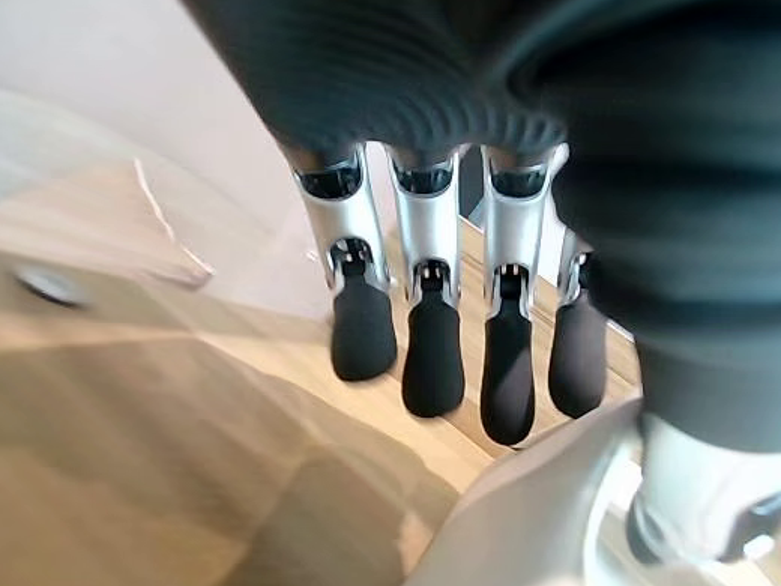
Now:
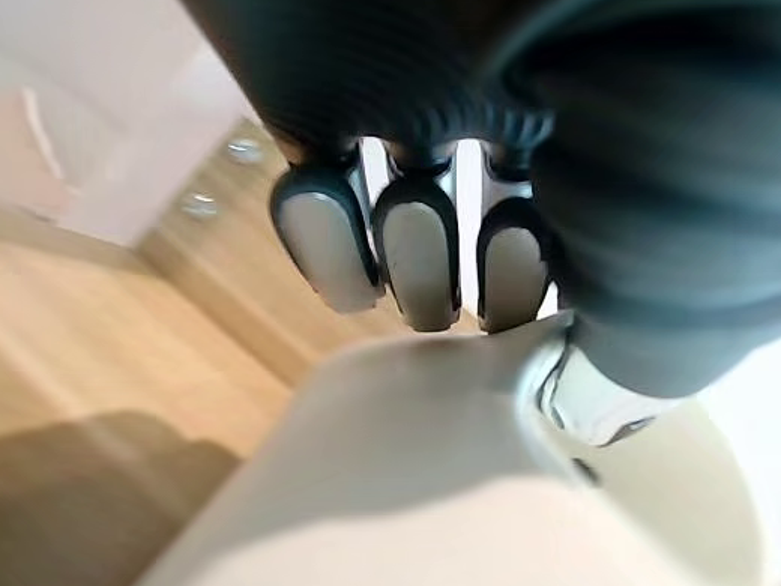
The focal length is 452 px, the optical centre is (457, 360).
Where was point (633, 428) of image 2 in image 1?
on the gripper
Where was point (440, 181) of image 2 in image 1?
on the gripper
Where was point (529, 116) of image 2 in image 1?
on the gripper
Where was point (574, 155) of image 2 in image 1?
on the gripper
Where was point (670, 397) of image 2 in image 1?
on the gripper
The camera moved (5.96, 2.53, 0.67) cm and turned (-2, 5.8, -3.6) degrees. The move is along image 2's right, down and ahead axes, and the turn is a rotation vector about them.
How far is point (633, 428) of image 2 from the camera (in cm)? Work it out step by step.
Same point in image 1: it moves with the camera, so can't triangulate
Estimated depth ≈ 8.5 cm
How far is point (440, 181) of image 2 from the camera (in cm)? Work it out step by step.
Same point in image 1: it moves with the camera, so can't triangulate
Estimated depth ≈ 8.8 cm
